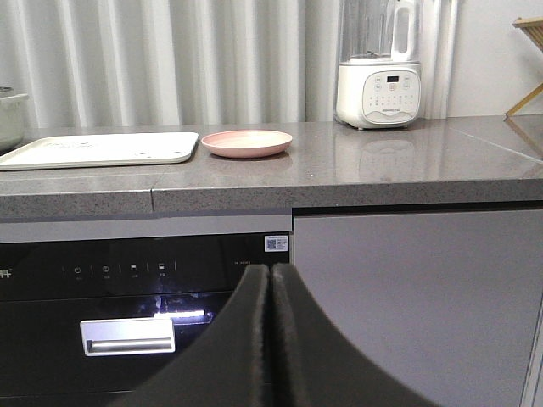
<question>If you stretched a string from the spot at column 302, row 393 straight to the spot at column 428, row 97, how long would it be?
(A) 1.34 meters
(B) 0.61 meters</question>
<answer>A</answer>
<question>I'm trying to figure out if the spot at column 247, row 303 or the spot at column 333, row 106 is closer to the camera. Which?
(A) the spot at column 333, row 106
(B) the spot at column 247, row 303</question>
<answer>B</answer>
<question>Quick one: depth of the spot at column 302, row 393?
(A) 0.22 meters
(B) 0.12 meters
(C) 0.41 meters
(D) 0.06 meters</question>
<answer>D</answer>
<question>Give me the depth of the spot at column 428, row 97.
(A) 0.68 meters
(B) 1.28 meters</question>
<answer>B</answer>
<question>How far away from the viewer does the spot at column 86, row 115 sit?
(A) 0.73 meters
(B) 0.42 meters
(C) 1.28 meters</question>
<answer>C</answer>
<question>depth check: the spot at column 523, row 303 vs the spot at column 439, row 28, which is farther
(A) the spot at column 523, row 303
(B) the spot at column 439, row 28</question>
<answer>B</answer>
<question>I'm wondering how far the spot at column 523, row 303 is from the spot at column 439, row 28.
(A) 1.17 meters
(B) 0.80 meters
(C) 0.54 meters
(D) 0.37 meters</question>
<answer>B</answer>
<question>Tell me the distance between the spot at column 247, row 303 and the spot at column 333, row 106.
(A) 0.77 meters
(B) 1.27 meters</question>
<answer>B</answer>
